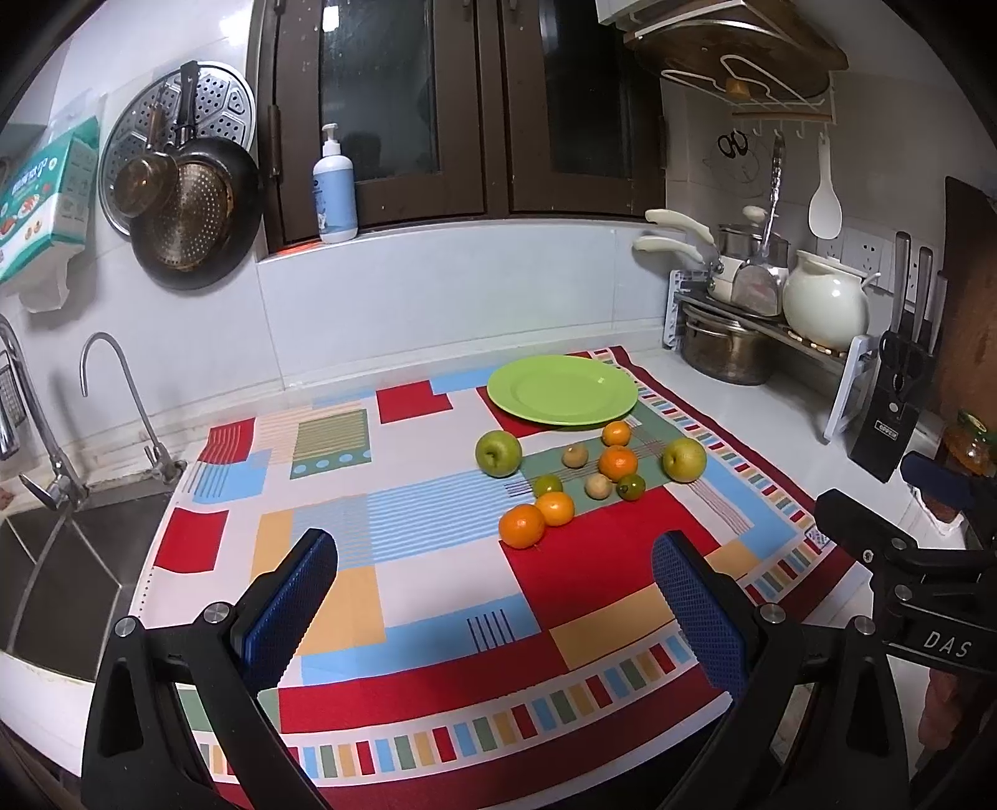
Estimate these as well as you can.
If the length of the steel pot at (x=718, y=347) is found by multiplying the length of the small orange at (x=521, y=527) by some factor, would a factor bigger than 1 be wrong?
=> no
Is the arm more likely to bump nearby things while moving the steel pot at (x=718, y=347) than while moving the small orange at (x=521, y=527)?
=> yes
